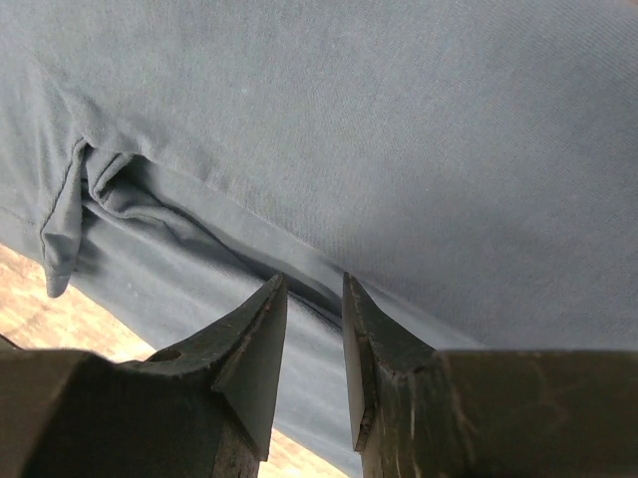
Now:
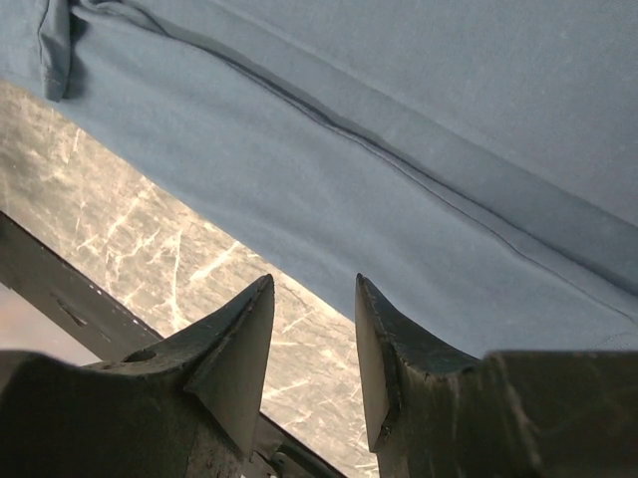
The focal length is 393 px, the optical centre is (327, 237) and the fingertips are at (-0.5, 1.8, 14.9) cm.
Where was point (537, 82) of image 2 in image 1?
out of view
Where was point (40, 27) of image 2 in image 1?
[43, 227]
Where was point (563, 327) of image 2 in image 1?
out of view
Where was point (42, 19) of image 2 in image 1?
[46, 220]
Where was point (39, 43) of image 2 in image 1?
[42, 241]
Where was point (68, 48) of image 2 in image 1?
[79, 237]
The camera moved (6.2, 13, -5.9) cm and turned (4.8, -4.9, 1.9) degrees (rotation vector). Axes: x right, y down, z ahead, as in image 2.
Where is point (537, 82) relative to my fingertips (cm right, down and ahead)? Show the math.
In image 1: out of view, so can't triangulate
Estimated depth: about 17.0 cm
Right of the camera: about 9.2 cm
Down from the camera: about -6.8 cm
From the fingertips = (right, down, depth) - fingertips = (9.2, -6.8, 17.0) - (-0.5, 1.8, 14.9) = (9.7, -8.6, 2.1) cm
Would closing now pinch that exact spot? no
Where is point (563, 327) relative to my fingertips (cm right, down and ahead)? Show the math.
In image 1: out of view, so can't triangulate
Estimated depth: about 21.4 cm
Right of the camera: about 13.1 cm
Down from the camera: about 5.0 cm
From the fingertips = (right, down, depth) - fingertips = (13.1, 5.0, 21.4) - (-0.5, 1.8, 14.9) = (13.6, 3.2, 6.5) cm
Would closing now pinch that exact spot? no
